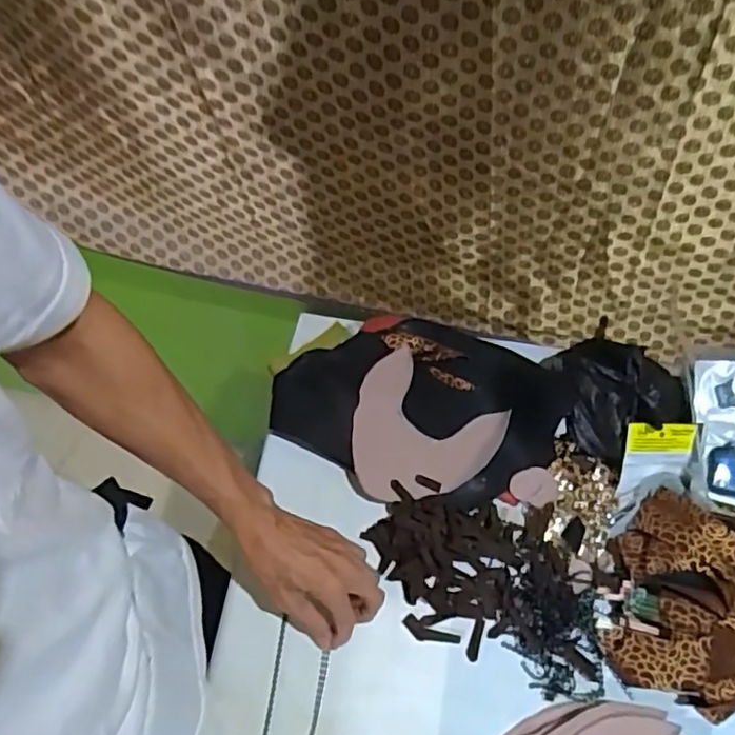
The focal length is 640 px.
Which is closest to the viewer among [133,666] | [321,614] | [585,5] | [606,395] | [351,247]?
[133,666]

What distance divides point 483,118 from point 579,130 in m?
0.09

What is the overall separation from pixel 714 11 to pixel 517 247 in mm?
321

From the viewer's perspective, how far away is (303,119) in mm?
694

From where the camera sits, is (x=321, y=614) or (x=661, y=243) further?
(x=661, y=243)

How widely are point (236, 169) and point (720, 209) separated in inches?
21.35

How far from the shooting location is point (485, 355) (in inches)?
29.68

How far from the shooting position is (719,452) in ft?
2.19

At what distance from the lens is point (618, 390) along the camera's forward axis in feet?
2.19

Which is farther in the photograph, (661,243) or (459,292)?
(459,292)

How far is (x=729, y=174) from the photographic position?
2.040 ft

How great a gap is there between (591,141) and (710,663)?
49.9 cm

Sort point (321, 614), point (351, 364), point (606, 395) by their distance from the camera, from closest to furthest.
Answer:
point (321, 614)
point (606, 395)
point (351, 364)

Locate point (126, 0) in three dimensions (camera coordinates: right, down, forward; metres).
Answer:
(-0.222, -0.338, 0.607)

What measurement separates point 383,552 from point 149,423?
0.30 meters

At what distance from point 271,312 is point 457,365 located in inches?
15.14

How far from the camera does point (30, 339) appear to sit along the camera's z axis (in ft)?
1.19

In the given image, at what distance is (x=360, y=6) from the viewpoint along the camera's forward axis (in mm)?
574

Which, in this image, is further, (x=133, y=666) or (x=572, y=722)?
(x=572, y=722)

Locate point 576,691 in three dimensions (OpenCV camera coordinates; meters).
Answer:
(0.199, 0.308, 0.590)

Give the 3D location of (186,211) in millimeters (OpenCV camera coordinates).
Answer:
(-246, -212, 885)

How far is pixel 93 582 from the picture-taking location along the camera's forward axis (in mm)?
374

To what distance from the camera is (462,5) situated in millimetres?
549
